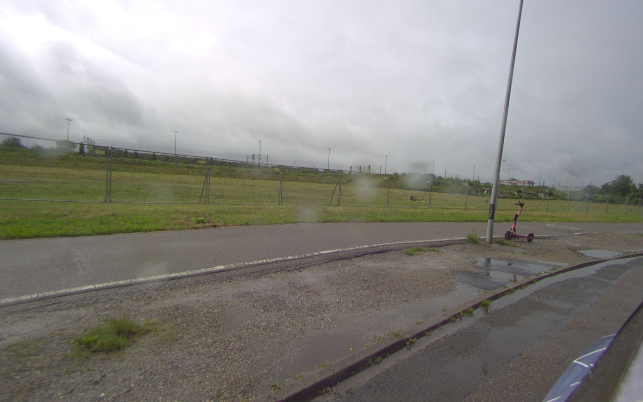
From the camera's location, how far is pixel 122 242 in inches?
228

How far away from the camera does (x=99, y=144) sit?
11070 mm

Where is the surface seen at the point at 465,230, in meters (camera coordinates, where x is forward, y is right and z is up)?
(11.02, 4.92, -1.06)

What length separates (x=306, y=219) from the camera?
10.1m

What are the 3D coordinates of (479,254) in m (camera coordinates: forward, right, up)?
(7.79, 3.81, -1.29)

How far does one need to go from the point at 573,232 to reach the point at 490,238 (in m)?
5.89

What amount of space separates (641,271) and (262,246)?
7.92m

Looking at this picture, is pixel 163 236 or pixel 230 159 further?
pixel 230 159

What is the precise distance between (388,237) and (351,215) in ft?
11.3

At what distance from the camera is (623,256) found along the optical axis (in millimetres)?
9053

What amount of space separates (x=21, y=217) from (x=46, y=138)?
13.7 feet

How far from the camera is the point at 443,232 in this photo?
10.2 m

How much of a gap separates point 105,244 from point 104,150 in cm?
702

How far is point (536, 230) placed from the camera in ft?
41.7

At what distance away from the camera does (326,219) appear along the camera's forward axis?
10467 mm

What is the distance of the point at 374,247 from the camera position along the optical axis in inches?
287

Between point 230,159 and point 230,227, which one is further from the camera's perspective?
point 230,159

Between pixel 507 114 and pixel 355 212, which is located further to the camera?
pixel 355 212

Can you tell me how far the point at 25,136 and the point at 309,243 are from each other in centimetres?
928

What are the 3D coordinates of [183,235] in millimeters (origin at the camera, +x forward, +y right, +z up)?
(6813, -2734, -755)

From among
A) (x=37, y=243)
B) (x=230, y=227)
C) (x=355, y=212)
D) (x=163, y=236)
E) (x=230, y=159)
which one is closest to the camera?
(x=37, y=243)

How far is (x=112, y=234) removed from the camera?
6.33 metres

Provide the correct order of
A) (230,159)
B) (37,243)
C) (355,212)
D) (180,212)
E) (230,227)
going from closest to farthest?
(37,243) < (230,227) < (180,212) < (355,212) < (230,159)
